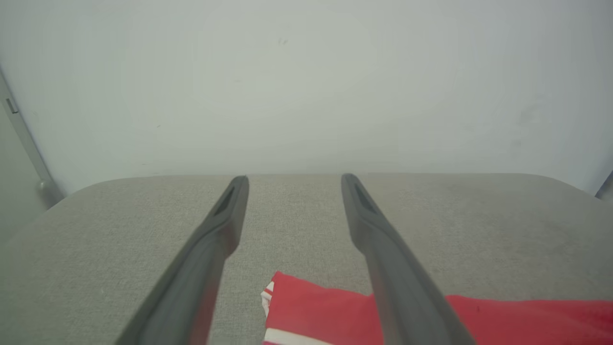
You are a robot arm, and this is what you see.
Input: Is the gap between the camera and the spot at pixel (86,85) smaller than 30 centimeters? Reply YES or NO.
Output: NO
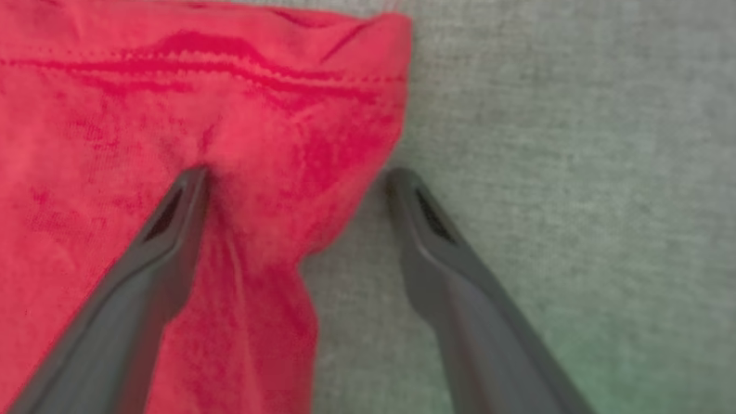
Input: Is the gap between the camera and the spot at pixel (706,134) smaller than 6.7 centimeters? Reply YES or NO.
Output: NO
